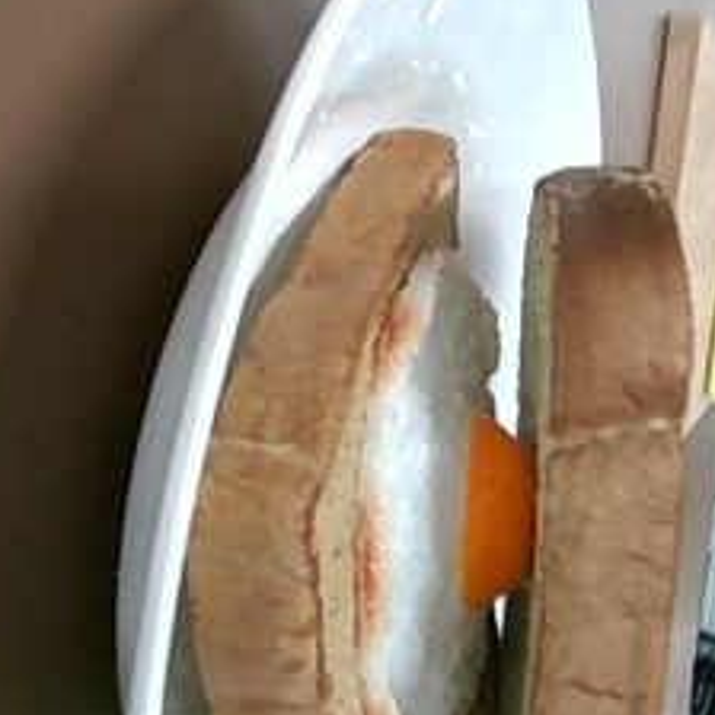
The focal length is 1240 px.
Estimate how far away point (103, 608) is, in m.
0.199
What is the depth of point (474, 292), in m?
0.219
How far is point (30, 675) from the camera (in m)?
0.181
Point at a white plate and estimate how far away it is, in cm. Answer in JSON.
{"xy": [451, 30], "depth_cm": 22.3}
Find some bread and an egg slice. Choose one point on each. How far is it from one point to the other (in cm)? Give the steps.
Bread: pixel (592, 681), depth ≈ 17.9 cm
Egg slice: pixel (445, 499), depth ≈ 19.8 cm
Offset across the image ≈ 3.0 cm
Depth offset = 19.8 - 17.9 = 1.9 cm
Straight-line distance = sqrt(offset across the image^2 + depth offset^2) = sqrt(3.0^2 + 1.9^2) = 3.6 cm
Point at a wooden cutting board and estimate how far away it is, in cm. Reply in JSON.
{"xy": [707, 78], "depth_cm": 64.1}
